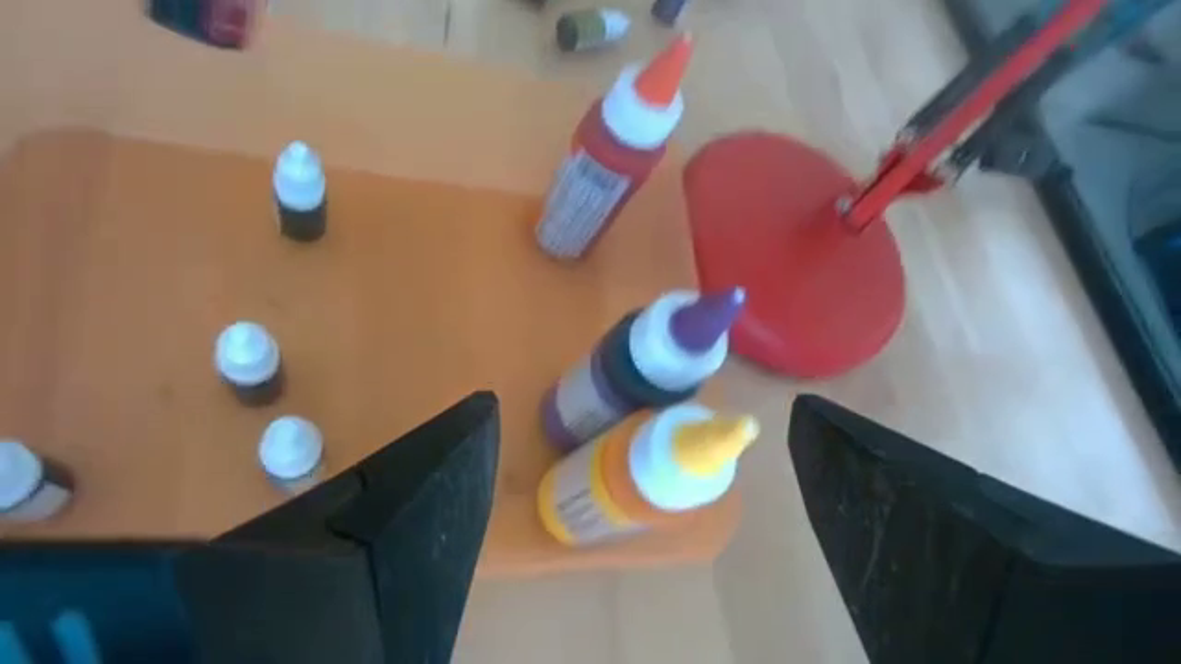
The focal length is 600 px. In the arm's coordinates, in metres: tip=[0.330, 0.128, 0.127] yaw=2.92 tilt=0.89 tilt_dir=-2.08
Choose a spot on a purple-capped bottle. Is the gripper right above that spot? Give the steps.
Purple-capped bottle: at (657, 356)
Where the gripper would land: (495, 540)
Error right in the picture ≈ 0.026 m
Error up in the picture ≈ 0.041 m
Picture right, in the arm's axes = (cos(yaw), sin(yaw)) = (cos(2.92), sin(2.92)) = (-0.976, 0.220)
Picture up, in the arm's axes = (-sin(yaw), cos(yaw)) = (-0.220, -0.976)
Move = error right · picture right + error up · picture up = 0.026 · (-0.976, 0.220) + 0.041 · (-0.220, -0.976) = (-0.034, -0.034) m
Goal = tip + move = (0.330, 0.128) + (-0.034, -0.034) = (0.296, 0.094) m
Length of the move = √((-0.034)² + (-0.034)²) = 0.048 m
Lined up (within 0.02 m)? 0.048 ≥ 0.02, so no
